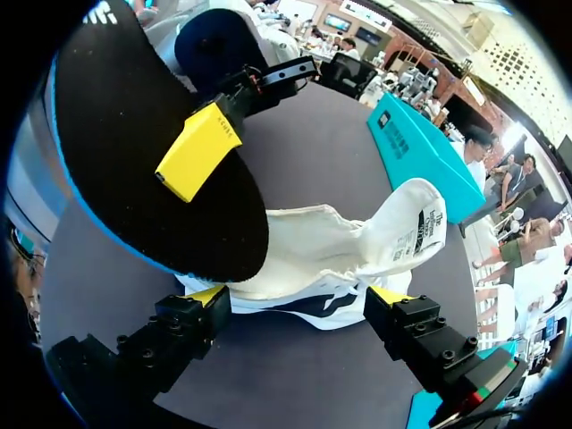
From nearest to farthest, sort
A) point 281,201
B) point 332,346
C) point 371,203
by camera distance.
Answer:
1. point 332,346
2. point 281,201
3. point 371,203

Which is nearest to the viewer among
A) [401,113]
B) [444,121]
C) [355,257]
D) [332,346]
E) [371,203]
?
[355,257]

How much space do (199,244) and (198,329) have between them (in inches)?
1.50

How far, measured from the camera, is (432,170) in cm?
29.7

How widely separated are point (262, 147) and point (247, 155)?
1.60 inches

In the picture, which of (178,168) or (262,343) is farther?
(262,343)

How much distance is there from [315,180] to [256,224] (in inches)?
9.03

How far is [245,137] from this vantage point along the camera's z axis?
326 millimetres

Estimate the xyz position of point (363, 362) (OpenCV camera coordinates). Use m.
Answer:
(0.086, 0.189, 0.185)

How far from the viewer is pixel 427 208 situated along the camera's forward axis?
0.355 ft

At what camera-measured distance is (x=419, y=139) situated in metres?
0.32

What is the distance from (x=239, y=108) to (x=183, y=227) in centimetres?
6.8

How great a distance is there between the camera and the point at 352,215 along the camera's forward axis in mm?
307

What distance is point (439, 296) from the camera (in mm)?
283

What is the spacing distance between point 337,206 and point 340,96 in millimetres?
607

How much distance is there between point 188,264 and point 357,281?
12.9cm

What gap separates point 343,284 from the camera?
13.6 cm

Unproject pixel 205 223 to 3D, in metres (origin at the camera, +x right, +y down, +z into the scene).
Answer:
(-0.042, 0.002, 0.077)

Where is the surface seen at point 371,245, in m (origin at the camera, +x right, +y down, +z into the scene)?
(0.064, 0.022, 0.156)

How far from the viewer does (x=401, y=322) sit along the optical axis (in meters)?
0.06

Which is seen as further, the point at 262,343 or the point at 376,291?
the point at 262,343

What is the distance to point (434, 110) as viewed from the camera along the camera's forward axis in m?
3.12

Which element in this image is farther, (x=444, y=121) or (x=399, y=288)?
(x=444, y=121)
